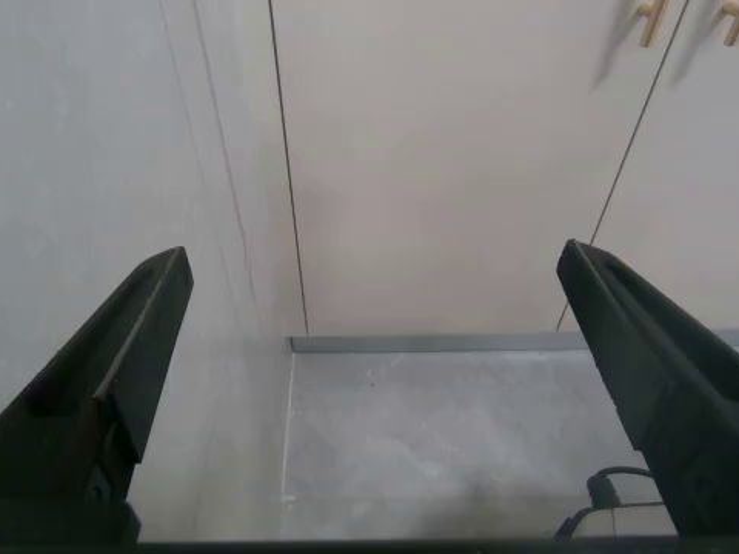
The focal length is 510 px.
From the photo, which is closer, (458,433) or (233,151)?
(233,151)

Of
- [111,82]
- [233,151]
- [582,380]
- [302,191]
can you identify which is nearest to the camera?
[111,82]

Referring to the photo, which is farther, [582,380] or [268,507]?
[582,380]

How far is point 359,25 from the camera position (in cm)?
50.8

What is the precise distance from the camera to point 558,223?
0.694m

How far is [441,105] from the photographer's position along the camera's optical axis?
57.0cm

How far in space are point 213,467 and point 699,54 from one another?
0.627 meters

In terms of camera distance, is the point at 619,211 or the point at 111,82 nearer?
the point at 111,82

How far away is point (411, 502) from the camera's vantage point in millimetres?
721

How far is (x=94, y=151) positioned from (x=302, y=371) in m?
0.676

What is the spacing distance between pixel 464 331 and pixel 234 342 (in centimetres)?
46.5

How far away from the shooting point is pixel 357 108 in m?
0.566

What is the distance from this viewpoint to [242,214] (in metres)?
0.511

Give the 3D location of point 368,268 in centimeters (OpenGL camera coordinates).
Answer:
(-0.2, 1.2, -73.0)

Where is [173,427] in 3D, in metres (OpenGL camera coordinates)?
(-0.120, -0.092, -0.298)

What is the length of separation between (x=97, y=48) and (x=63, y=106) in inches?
1.81

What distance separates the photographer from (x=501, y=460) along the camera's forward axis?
77.2cm

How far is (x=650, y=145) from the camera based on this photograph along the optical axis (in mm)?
620

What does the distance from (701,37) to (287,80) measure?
431 millimetres

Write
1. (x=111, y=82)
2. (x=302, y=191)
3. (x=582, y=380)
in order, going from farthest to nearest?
1. (x=582, y=380)
2. (x=302, y=191)
3. (x=111, y=82)

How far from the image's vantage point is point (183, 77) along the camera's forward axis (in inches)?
13.41

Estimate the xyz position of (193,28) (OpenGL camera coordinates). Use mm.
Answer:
(-129, 183, -363)

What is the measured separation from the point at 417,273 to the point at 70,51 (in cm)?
57.7
